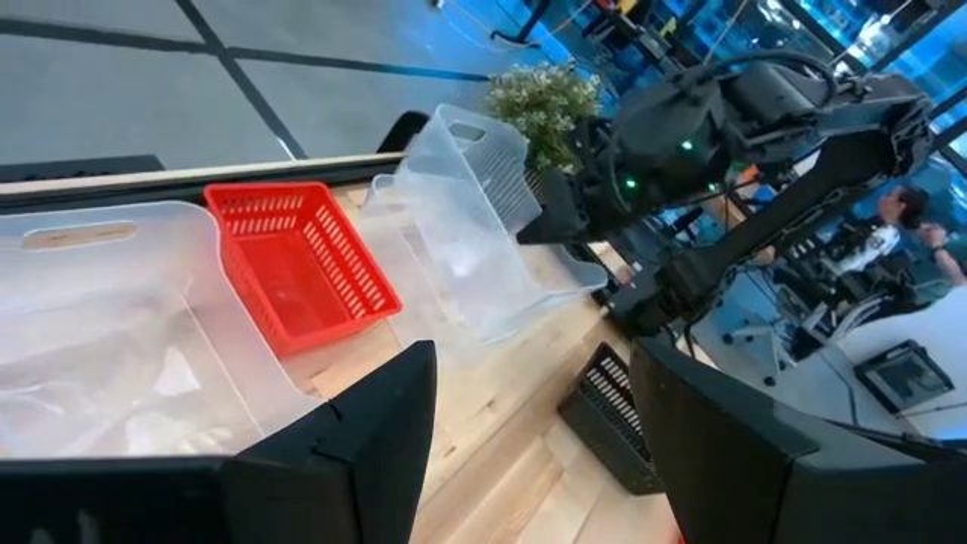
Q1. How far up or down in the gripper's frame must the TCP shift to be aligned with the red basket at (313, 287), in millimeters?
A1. 112 mm down.

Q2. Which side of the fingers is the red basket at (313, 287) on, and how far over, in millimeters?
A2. 177 mm left.

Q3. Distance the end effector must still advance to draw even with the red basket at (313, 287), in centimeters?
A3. Approximately 33.4 cm.

